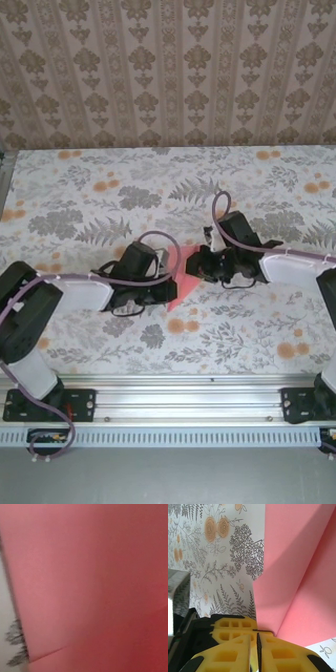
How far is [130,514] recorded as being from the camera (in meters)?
0.098

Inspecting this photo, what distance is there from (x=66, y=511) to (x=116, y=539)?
0.050 ft

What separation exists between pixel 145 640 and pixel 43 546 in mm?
38

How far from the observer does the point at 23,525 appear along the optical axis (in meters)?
0.086

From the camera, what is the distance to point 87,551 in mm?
92

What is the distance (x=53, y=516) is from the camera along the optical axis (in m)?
0.089

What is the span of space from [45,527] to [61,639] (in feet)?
0.090

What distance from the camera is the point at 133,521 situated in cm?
9.9

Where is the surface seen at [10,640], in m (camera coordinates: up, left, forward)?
(-0.012, 0.017, 0.082)

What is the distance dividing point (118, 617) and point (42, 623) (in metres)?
0.021

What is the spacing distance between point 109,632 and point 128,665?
0.011 m

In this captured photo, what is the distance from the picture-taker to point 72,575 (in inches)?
3.53

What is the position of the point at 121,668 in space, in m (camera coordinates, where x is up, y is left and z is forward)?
(-0.022, -0.010, 0.093)

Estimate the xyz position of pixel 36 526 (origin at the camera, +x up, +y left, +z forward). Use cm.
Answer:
(1.4, 1.1, 8.7)

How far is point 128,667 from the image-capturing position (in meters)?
0.094

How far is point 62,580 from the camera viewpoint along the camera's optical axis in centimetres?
8.8

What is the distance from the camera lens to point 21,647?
0.271ft
